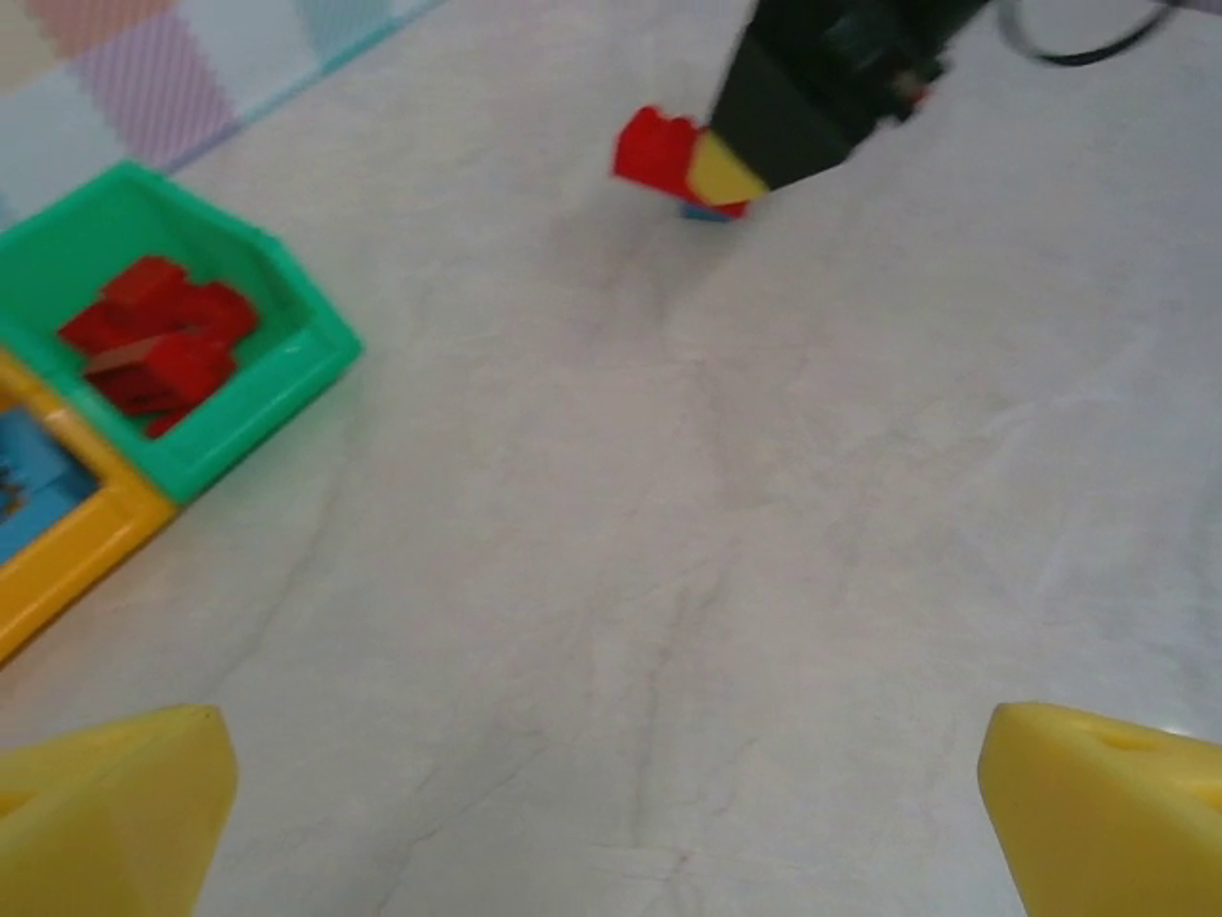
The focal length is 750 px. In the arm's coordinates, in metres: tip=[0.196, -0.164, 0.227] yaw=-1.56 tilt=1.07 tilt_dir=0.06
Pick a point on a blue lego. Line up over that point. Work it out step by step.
Blue lego: pixel (44, 482)
Spot straight below the gripper: (661, 903)
Error right in the image ≈ -0.285 m
Error up in the image ≈ 0.174 m
Image right, in the arm's axes = (cos(yaw), sin(yaw)) = (cos(-1.56), sin(-1.56)) = (0.011, -1.000)
Image up, in the arm's axes = (-sin(yaw), cos(yaw)) = (1.000, 0.011)
Move = error right × image right + error up × image up = -0.285 × (0.011, -1.000) + 0.174 × (1.000, 0.011) = (0.171, 0.287) m
Goal = tip + move = (0.196, -0.164) + (0.171, 0.287) = (0.367, 0.123) m
Distance to move = √(0.171² + 0.287²) = 0.334 m
Lined up already (within 0.02 m)? 0.334 ≥ 0.02, so no
